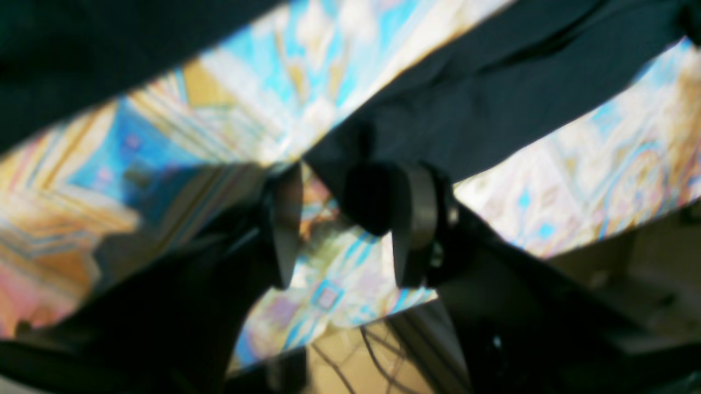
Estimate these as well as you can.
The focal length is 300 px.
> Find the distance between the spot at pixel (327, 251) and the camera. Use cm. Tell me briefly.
The range from the camera to the spot at pixel (327, 251) is 12.9 centimetres.
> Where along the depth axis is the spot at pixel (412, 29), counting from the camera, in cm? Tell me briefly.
Seen from the camera, the spot at pixel (412, 29) lies at a depth of 11.5 centimetres.
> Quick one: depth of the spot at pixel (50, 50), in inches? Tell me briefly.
The distance between the lens and the spot at pixel (50, 50) is 3.1 inches.
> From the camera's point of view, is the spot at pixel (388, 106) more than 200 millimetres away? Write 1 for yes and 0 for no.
0
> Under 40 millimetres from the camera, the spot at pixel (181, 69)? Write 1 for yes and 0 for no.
0
